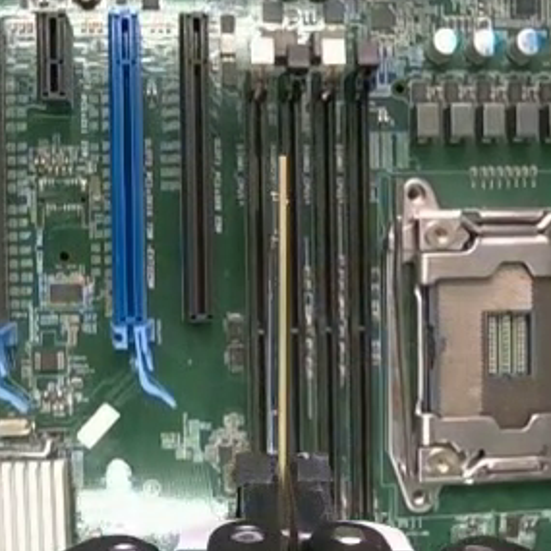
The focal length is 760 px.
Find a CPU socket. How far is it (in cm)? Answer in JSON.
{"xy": [503, 300], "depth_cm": 23.5}
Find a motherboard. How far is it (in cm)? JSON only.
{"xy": [302, 171], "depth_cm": 23.0}
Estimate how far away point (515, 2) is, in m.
0.24
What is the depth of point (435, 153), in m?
0.23
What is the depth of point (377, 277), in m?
0.23
